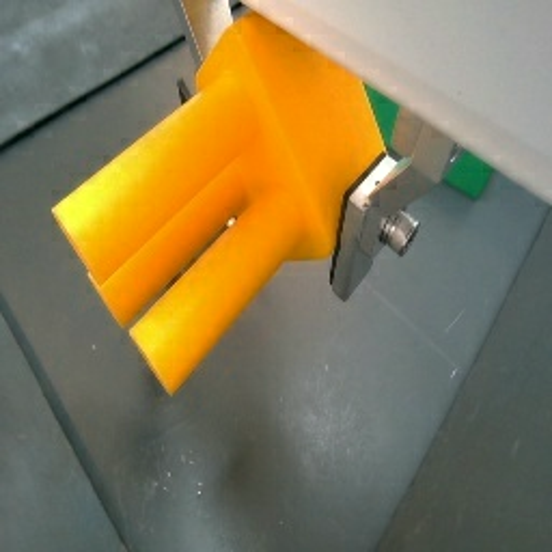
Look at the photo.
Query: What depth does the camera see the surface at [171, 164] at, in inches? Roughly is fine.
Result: 4 in.
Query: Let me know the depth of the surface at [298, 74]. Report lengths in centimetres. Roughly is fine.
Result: 12 cm.
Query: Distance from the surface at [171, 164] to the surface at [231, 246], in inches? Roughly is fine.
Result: 1 in.
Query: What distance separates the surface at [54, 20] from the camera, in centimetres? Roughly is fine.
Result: 42 cm.
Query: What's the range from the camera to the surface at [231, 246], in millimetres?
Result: 116 mm.
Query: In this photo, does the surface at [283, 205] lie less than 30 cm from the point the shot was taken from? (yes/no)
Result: Yes.
